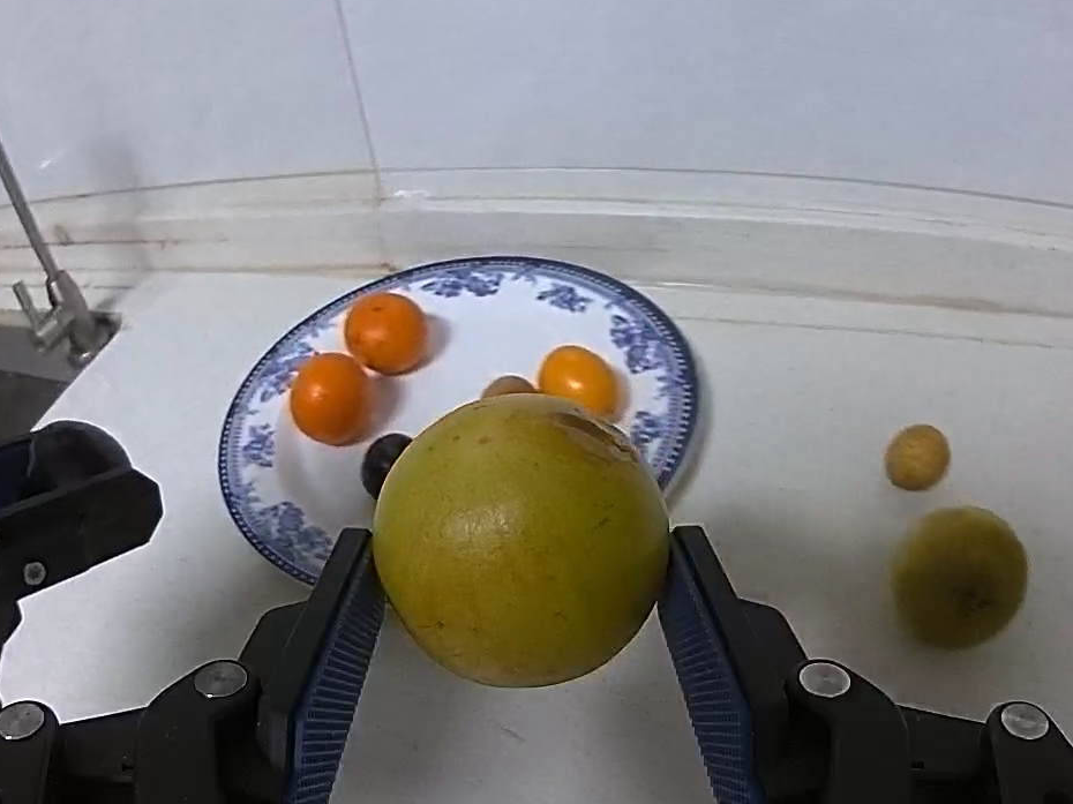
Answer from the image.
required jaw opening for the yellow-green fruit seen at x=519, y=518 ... 4.4 centimeters.
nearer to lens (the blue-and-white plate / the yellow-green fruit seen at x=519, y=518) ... The yellow-green fruit.
